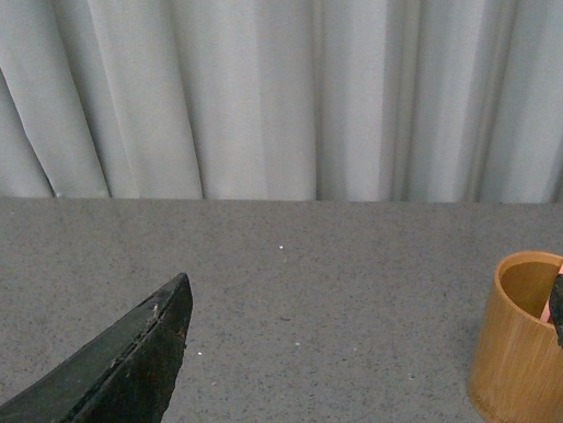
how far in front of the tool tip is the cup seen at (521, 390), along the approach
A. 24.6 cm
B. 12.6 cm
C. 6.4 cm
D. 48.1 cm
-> B.
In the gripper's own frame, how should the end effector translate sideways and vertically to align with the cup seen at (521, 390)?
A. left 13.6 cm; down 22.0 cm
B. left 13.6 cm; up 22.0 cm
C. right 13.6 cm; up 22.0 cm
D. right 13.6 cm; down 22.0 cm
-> D.
